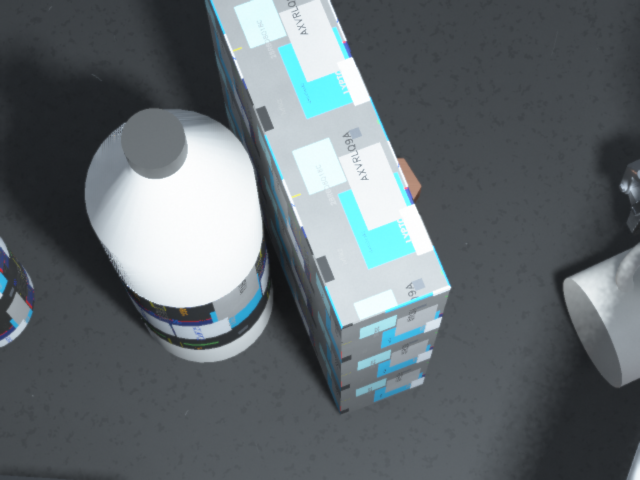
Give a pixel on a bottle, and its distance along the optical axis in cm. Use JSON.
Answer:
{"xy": [184, 231], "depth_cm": 77.2}

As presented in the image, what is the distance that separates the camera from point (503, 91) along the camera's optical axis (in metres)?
1.064

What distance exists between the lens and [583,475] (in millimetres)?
993

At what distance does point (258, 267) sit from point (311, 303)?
3.7cm

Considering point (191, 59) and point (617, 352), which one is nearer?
point (617, 352)

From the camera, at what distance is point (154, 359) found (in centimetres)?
101.6

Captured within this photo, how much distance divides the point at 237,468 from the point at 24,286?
17.8 centimetres

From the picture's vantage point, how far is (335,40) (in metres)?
0.795

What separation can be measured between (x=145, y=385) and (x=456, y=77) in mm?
296

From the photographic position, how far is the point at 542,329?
101.9 cm

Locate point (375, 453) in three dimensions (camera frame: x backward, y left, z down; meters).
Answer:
(-0.998, -0.035, 0.136)

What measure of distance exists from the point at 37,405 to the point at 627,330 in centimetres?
37.8

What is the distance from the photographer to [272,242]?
3.384ft

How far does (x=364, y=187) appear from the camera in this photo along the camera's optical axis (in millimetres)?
773

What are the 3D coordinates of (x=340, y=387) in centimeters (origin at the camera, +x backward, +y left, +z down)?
(-90.9, -1.2, 8.6)

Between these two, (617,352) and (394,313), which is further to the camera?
(617,352)

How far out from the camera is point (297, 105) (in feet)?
2.576

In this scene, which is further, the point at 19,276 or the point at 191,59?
the point at 191,59
